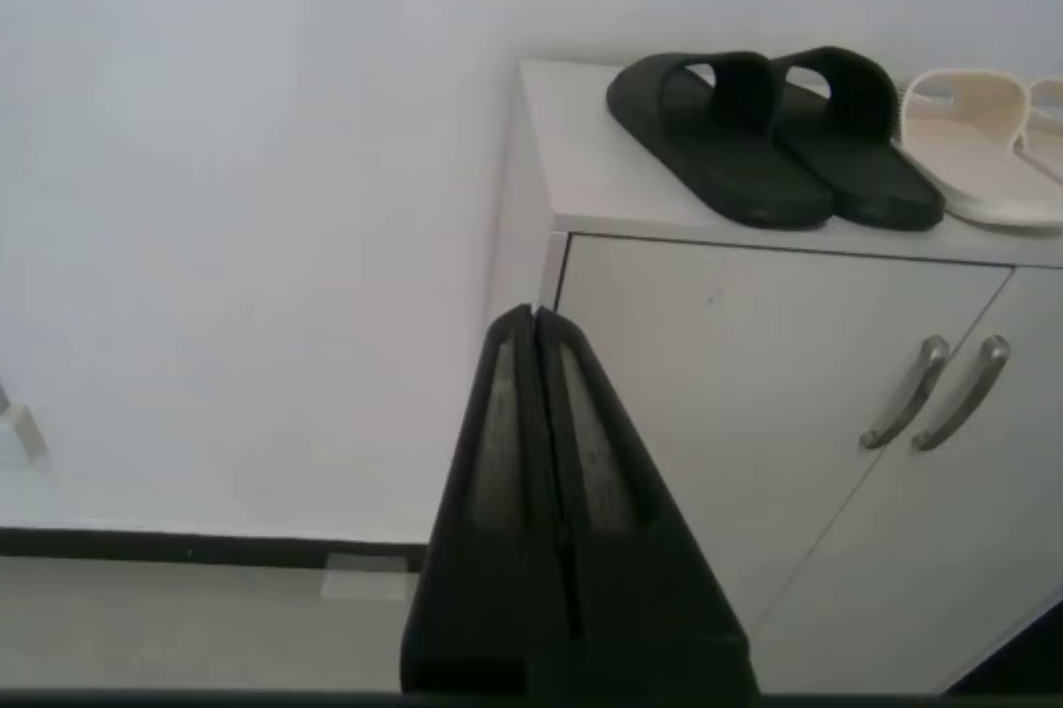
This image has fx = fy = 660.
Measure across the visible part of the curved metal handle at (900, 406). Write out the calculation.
Actual size ≈ 6.2 cm
Opposite edges: (874, 447), (945, 340)
Apparent size = √((945 − 874)² + (447 − 340)²) = 128 px
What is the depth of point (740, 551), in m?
0.390
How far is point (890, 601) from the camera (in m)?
0.437
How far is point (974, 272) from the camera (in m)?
0.267
